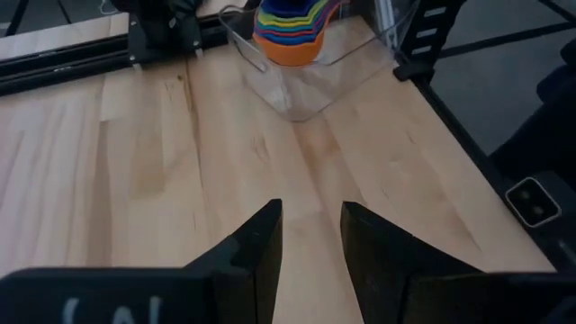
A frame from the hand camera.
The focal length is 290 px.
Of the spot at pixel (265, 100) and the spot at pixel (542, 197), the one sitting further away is the spot at pixel (265, 100).
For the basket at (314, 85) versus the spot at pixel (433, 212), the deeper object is the basket at (314, 85).
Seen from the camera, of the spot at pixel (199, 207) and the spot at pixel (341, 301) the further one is the spot at pixel (199, 207).
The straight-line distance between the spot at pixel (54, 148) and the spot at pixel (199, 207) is 25.3 centimeters.
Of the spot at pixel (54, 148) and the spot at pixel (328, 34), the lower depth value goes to the spot at pixel (54, 148).
